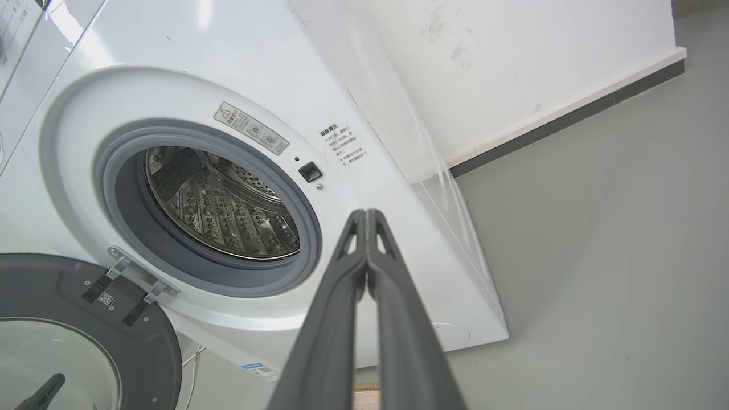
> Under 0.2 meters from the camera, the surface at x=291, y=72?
no
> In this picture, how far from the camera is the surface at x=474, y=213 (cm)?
about 82.4 centimeters
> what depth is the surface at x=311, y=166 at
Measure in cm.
about 34.5 centimeters
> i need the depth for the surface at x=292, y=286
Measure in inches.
about 19.5 inches
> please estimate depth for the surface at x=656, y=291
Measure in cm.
about 44.1 centimeters
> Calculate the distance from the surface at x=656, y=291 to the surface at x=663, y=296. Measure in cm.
about 1.2 centimeters
